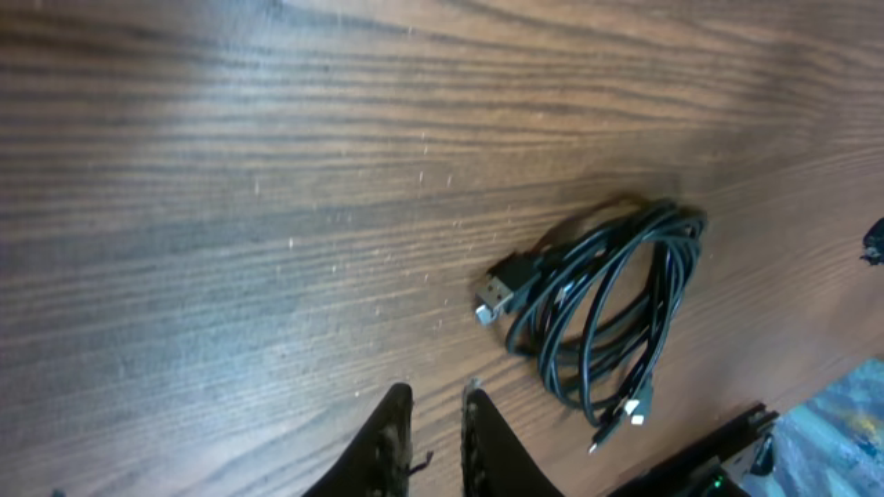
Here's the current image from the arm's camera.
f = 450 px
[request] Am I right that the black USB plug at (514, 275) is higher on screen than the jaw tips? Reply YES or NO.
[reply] YES
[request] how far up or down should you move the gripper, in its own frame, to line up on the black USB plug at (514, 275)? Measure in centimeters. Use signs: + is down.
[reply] 2.8
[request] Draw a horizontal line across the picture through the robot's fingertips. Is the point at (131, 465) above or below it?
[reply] below
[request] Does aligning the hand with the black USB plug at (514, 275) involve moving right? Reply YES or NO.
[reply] YES
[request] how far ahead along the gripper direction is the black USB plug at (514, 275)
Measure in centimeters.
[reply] 10.8
